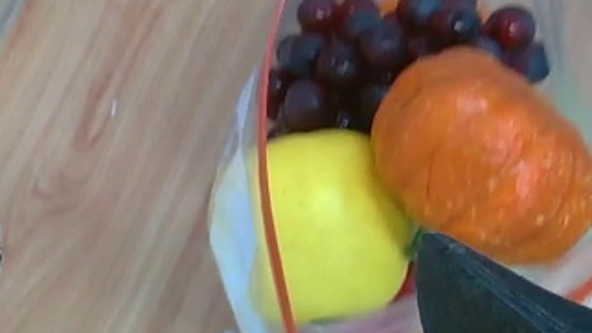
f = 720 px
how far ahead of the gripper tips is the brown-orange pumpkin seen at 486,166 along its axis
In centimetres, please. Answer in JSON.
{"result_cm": 5.7}
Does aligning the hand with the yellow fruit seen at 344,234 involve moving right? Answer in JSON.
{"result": true}
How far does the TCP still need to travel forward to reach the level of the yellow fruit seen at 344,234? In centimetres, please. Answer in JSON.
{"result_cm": 5.4}
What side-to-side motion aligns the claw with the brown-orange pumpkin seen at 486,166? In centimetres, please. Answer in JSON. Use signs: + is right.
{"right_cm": 8.5}
